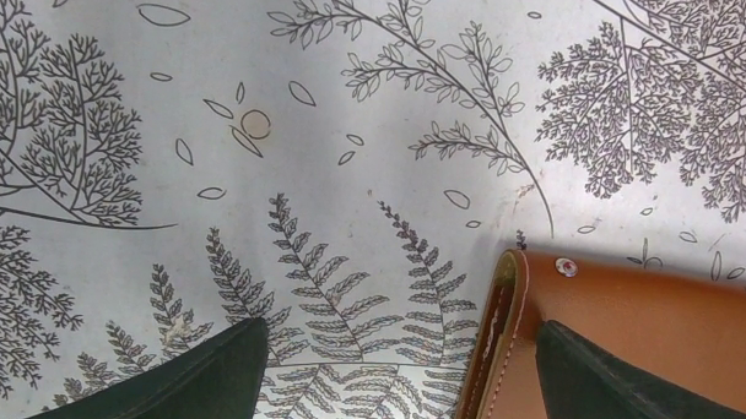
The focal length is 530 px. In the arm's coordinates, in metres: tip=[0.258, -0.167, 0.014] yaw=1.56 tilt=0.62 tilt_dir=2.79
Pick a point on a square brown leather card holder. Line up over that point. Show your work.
Square brown leather card holder: pixel (701, 331)
Spot straight below the gripper: (394, 314)
Error right in the picture ≈ 0.095 m
Error up in the picture ≈ -0.007 m
Picture right, in the arm's axes = (cos(yaw), sin(yaw)) = (cos(1.56), sin(1.56)) = (0.011, 1.000)
Picture up, in the arm's axes = (-sin(yaw), cos(yaw)) = (-1.000, 0.011)
Move = error right · picture right + error up · picture up = 0.095 · (0.011, 1.000) + (-0.007) · (-1.000, 0.011) = (0.008, 0.095) m
Target = tip + move = (0.258, -0.167) + (0.008, 0.095) = (0.266, -0.072) m
Distance to move = √(0.008² + 0.095²) = 0.095 m
Lined up before the move (within 0.02 m)? 0.095 ≥ 0.02, so no
